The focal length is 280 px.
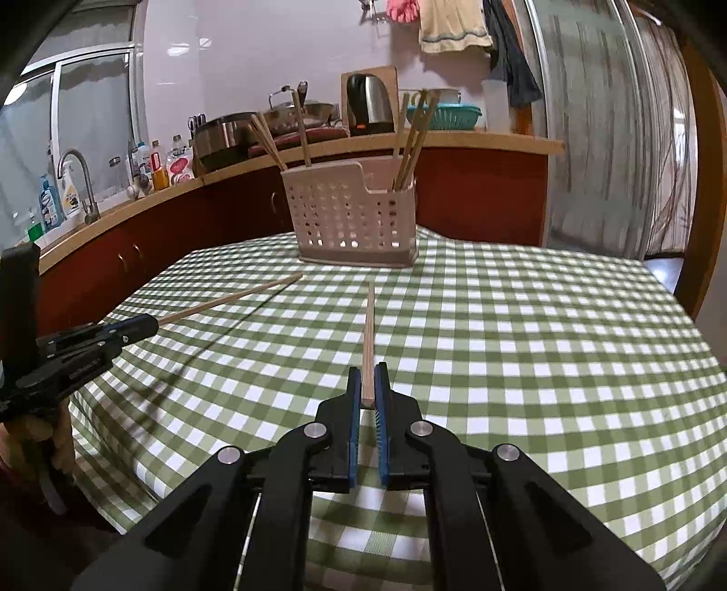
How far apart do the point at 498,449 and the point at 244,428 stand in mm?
181

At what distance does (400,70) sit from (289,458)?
1334 millimetres

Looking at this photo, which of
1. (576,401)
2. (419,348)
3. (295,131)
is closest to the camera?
(576,401)

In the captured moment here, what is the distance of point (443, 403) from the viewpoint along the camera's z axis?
0.185 m

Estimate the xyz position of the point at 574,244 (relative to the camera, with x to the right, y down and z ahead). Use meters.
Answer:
(1.184, -0.351, 1.232)

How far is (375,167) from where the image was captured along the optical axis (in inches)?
13.97

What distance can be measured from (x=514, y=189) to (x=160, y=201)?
1.021 meters

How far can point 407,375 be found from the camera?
21.3 cm

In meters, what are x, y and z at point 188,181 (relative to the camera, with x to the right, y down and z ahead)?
(-0.617, -0.436, 0.755)

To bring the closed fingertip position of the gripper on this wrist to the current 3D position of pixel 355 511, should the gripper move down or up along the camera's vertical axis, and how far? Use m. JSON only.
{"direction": "down", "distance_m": 0.080}

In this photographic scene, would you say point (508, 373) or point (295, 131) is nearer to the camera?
point (508, 373)

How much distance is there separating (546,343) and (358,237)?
10.35 inches

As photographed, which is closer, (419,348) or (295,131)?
(419,348)

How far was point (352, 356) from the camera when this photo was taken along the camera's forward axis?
0.239 metres

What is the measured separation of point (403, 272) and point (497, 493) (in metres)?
0.318

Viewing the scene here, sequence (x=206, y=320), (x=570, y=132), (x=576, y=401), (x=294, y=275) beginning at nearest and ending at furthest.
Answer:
(x=576, y=401), (x=206, y=320), (x=294, y=275), (x=570, y=132)

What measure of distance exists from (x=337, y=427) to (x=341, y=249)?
324 mm

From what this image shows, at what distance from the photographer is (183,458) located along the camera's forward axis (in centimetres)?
15.5

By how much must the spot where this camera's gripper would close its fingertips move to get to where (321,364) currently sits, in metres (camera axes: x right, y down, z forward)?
(-0.039, 0.013, 0.105)

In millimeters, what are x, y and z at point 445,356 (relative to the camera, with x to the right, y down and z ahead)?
(67, 42, 225)

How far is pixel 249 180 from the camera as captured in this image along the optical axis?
778 millimetres

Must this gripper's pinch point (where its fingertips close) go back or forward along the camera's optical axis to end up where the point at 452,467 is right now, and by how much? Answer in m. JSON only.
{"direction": "back", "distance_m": 0.067}

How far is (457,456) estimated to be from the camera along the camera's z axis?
0.067 metres

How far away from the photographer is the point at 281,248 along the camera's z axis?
1.631 ft

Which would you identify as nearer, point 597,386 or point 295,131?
point 597,386

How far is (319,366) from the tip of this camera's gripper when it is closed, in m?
0.111

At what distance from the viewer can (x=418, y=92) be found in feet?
2.510
